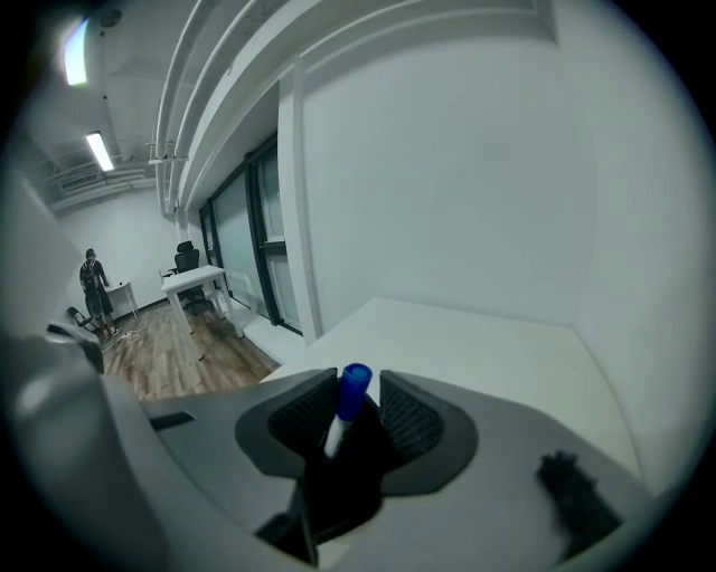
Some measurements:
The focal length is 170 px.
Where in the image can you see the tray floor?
Not visible.

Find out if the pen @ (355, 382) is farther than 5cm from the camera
Yes.

